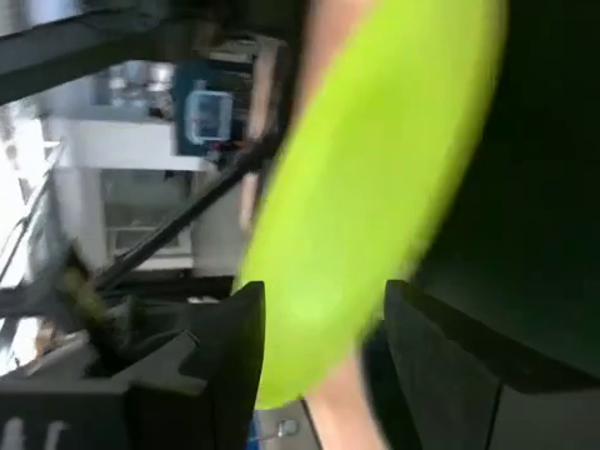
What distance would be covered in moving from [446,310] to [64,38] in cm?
38.1

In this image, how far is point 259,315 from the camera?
0.088 meters

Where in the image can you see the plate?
[369, 188]

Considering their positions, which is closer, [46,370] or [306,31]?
[46,370]

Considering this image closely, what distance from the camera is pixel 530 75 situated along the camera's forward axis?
153mm

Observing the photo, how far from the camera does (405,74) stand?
0.611ft

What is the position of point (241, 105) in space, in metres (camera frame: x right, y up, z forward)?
(-0.300, 0.612, 2.057)

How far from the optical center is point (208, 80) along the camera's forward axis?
6.335 ft

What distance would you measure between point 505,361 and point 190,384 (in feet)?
0.156

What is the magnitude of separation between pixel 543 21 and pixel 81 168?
4.246 meters

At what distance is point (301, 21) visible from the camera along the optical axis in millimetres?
383

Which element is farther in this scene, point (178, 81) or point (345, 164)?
point (178, 81)

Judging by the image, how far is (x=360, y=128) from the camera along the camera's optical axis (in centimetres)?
22.8

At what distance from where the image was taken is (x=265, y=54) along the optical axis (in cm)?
42.5

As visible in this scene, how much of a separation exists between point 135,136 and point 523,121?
13.319 feet

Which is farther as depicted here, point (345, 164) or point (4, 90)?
point (4, 90)

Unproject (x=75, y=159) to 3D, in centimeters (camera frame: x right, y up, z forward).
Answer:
(-213.1, 62.2, 371.4)

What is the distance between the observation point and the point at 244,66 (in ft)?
6.564
